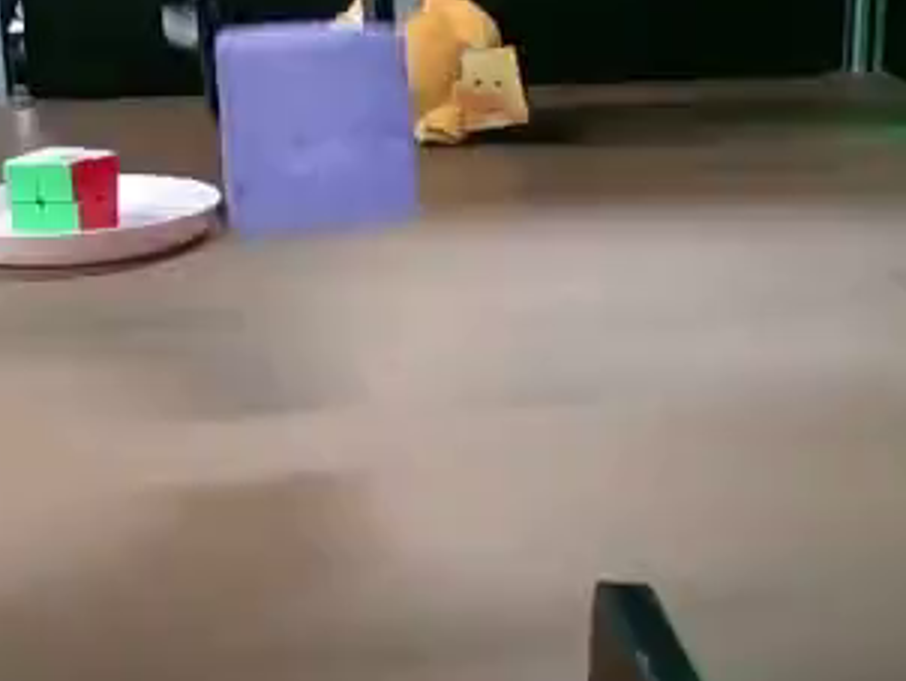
Which way, closer to the camera or farther from it, must the yellow toy be carried to arrive at the purple block seen at <316, 106>?
Closer.
Across the image, toward the purple block seen at <316, 106>, which way does the yellow toy need to go? Left or right?
Left.
Is the purple block seen at <316, 106> narrower than a width of 12 cm? Answer yes or no.
Yes.
